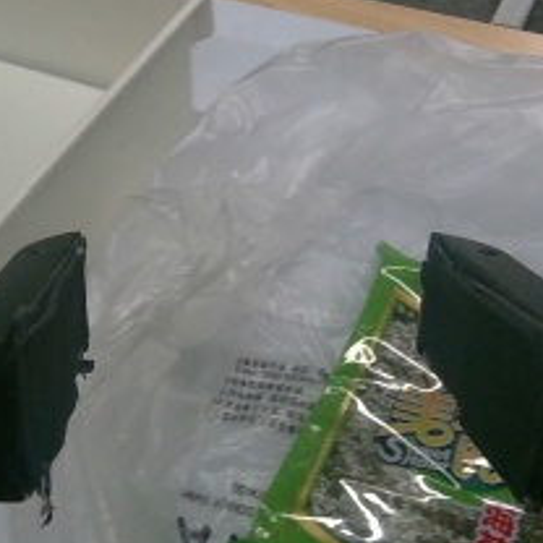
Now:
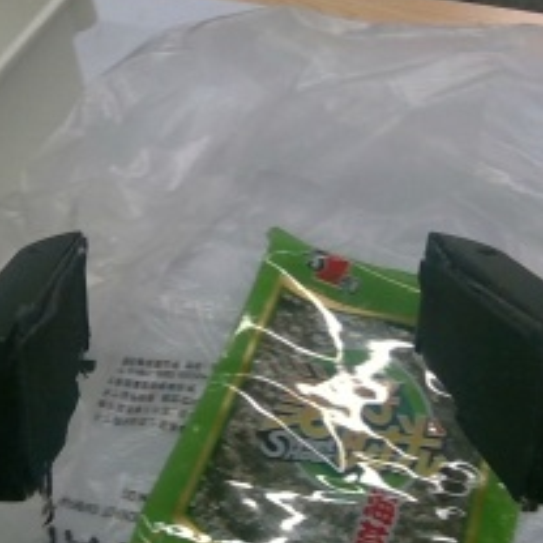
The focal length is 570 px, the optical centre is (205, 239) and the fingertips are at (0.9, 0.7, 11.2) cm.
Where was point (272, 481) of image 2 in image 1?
[389, 484]
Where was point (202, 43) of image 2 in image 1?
[330, 60]
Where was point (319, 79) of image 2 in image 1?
[446, 103]
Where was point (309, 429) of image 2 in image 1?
[425, 437]
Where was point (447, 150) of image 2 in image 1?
out of view
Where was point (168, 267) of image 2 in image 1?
[275, 273]
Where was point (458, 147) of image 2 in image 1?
out of view
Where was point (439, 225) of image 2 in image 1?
out of view
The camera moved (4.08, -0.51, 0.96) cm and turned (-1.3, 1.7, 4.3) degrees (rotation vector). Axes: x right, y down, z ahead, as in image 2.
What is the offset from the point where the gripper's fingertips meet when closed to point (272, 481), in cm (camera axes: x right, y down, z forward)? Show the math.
Same point in image 1: (389, 484)
Lens distortion: small
With the camera's turn undone = (389, 484) rotated by (1.3, -1.7, -4.3) degrees = (386, 453)
Parallax in x = 386 - 272 = 114 px
Pixels from centre = 386 - 205 = 181 px
Depth = (focal length · move right - pixels from centre · move ahead) / parallax = (570 · 4.08 - 181 · 0.96) / 114 = (2325.6 - 173.76) / 114 = 2151.84 / 114 = 18.9 cm
Right of the camera = (x - centre x) · depth / focal length = (272 - 205) · 18.9 / 570 = 2.2 cm
Down from the camera = (y - centre y) · depth / focal length = (481 - 239) · 18.9 / 570 = 8.0 cm
Offset = (right, down, depth) - fingertips = (2.2, 8.0, 18.9) - (0.9, 0.7, 11.2) = (1.3, 7.3, 7.7) cm
Would closing now pinch that exact spot? no
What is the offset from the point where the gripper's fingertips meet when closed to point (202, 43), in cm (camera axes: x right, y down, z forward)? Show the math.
Same point in image 1: (330, 60)
Lens distortion: small
With the camera's turn undone = (330, 60) rotated by (1.3, -1.7, -4.3) degrees = (299, 38)
Parallax in x = 299 - 202 = 97 px
Pixels from centre = 299 - 205 = 94 px
Depth = (focal length · move right - pixels from centre · move ahead) / parallax = (570 · 4.08 - 94 · 0.96) / 97 = (2325.6 - 90.24) / 97 = 2235.36 / 97 = 23.0 cm
Right of the camera = (x - centre x) · depth / focal length = (202 - 205) · 23.0 / 570 = -0.1 cm
Down from the camera = (y - centre y) · depth / focal length = (43 - 239) · 23.0 / 570 = -7.9 cm
Offset = (right, down, depth) - fingertips = (-0.1, -7.9, 23.0) - (0.9, 0.7, 11.2) = (-1.0, -8.6, 11.8) cm
Would closing now pinch that exact spot? no
